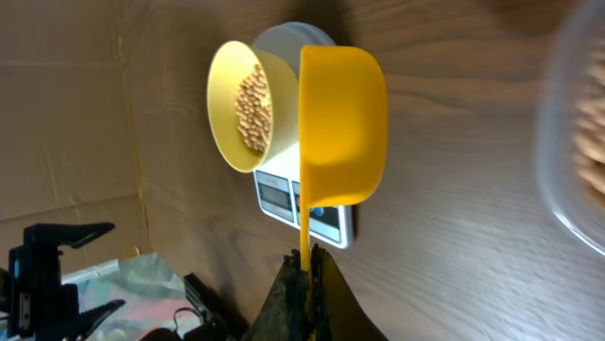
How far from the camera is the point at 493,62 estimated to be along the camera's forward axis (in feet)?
0.642

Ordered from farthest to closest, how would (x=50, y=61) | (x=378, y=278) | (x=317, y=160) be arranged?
(x=50, y=61) > (x=378, y=278) > (x=317, y=160)

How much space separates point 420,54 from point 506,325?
206 mm

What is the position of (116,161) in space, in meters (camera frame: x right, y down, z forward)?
(-0.560, -0.023, 0.934)

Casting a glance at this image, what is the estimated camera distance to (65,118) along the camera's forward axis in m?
0.839

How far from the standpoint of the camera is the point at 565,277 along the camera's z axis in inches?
7.31

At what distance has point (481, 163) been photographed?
0.211 metres

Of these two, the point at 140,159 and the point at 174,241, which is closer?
the point at 174,241

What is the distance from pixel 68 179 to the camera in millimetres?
862

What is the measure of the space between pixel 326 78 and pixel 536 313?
0.219 metres

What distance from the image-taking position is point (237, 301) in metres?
0.561

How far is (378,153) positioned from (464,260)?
0.180 meters

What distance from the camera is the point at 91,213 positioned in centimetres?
91.0

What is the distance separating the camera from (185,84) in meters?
0.579

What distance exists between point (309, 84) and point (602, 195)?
5.06 inches

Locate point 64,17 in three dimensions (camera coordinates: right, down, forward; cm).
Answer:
(-62.5, -40.2, 80.8)

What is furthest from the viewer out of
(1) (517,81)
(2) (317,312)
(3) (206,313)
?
(3) (206,313)

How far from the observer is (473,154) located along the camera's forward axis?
8.45 inches

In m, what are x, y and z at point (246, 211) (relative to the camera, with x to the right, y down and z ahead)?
(-0.083, 0.066, 0.479)

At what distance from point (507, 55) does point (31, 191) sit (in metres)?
1.062

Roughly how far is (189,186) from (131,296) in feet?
2.072

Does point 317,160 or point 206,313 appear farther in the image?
point 206,313

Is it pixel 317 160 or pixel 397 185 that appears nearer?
pixel 317 160
